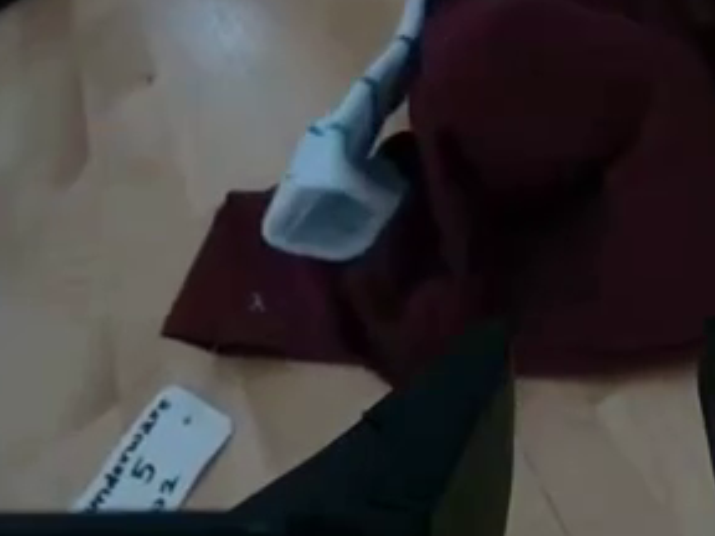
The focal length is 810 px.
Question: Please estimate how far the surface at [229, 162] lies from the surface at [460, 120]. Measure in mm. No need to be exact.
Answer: About 170mm.

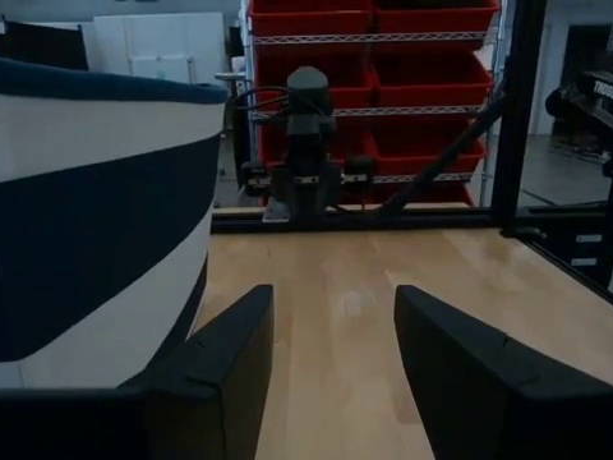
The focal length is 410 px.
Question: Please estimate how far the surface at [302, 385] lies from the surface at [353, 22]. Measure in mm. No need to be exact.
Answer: About 1699mm.

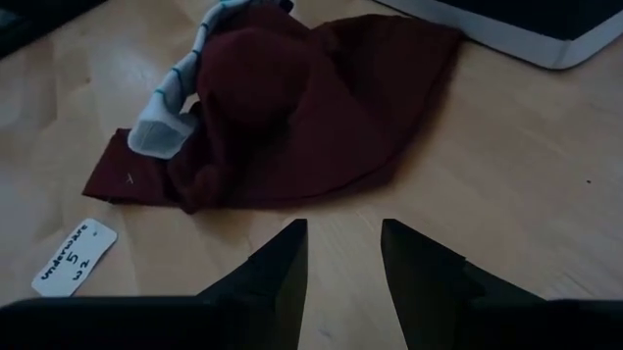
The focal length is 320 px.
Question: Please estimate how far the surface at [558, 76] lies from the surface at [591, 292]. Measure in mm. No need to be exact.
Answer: About 125mm.

